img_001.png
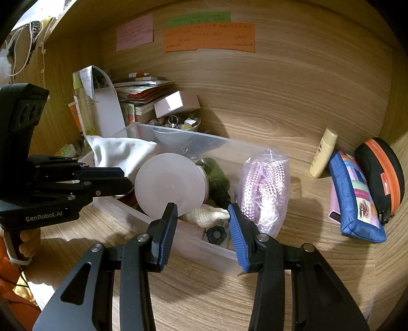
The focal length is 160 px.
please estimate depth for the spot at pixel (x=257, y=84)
26.1 cm.
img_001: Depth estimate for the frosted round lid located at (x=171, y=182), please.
13.8 cm.
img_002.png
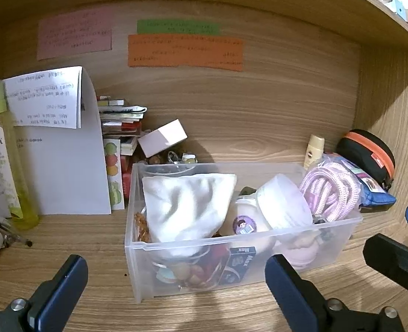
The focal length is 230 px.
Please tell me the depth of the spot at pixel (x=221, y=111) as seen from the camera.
42.2 cm.
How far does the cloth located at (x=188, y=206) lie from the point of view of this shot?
19.8 cm.
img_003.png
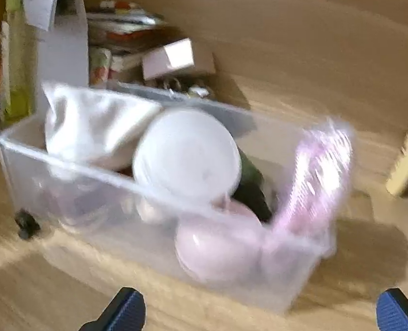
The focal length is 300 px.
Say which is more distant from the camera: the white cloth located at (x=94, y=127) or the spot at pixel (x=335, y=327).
The white cloth located at (x=94, y=127).
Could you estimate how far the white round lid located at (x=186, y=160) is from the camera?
18.2 cm.
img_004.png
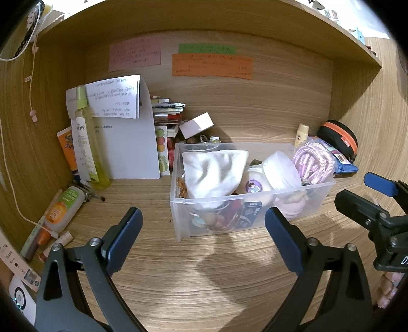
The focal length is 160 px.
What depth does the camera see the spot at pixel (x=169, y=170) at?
33.7 cm.
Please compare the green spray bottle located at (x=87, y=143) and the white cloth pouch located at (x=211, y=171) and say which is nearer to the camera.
The white cloth pouch.
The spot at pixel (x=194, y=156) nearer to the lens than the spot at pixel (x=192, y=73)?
Yep.
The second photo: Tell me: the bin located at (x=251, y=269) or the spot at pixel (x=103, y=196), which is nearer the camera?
The bin located at (x=251, y=269).
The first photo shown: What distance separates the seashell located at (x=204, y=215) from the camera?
11.1 cm.
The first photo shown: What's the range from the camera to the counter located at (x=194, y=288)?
13.3 cm.
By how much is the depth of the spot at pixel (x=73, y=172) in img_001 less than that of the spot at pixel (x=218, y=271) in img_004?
2.4 cm.
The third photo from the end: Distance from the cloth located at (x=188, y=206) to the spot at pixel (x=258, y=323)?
12.9 cm.
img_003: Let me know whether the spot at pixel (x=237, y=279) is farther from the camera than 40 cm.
Nope.
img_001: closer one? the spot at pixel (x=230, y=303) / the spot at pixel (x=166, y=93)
The spot at pixel (x=230, y=303).
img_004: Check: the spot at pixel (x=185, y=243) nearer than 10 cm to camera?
Nope.
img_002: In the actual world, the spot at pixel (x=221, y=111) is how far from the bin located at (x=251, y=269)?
29.9 cm.
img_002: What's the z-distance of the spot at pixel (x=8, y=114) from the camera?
20.6 cm.
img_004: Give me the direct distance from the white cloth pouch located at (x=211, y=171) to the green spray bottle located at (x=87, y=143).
23.8 cm.
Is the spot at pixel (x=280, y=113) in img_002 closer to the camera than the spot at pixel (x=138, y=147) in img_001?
Nope.
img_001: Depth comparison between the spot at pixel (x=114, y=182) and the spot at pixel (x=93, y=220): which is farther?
The spot at pixel (x=93, y=220).
